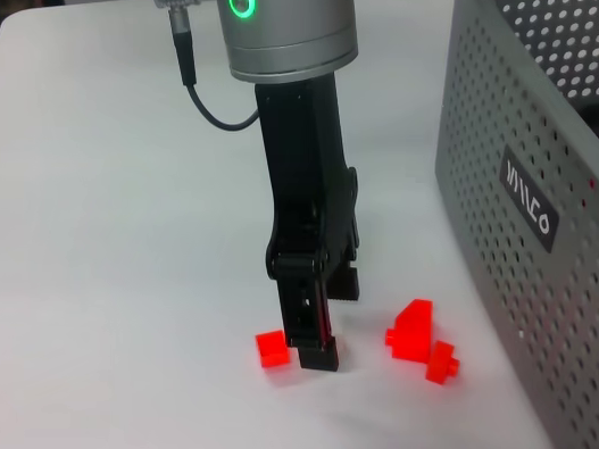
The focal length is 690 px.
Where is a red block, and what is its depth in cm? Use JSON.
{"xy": [409, 337], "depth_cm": 36.8}
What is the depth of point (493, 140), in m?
0.344
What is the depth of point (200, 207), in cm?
47.9
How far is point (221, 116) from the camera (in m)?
0.560
